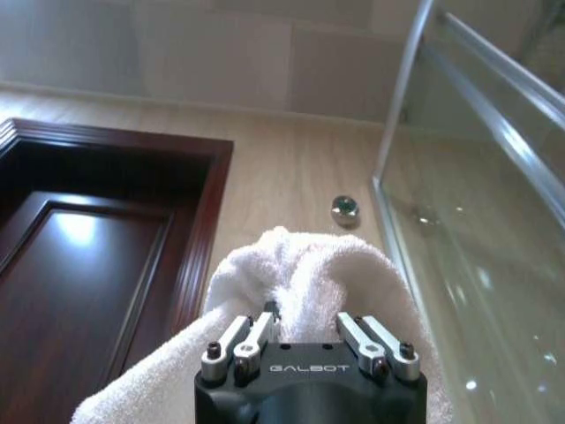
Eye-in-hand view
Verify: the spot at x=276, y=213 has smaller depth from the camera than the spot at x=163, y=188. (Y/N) Y
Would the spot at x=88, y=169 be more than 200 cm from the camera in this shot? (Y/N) N
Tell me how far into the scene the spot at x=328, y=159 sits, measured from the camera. 112.9 cm
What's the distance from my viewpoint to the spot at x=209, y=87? 123.8 cm
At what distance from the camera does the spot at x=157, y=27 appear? 112.6 cm
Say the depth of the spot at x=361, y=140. 122.9 cm
